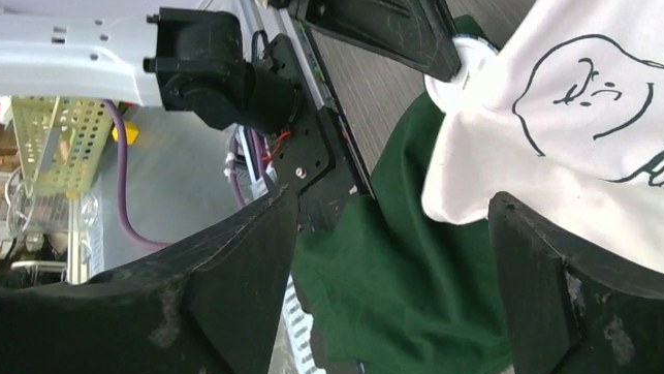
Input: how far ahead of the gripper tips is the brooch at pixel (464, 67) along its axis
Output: Estimated 3.4 inches.
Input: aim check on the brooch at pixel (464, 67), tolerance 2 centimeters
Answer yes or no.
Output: No
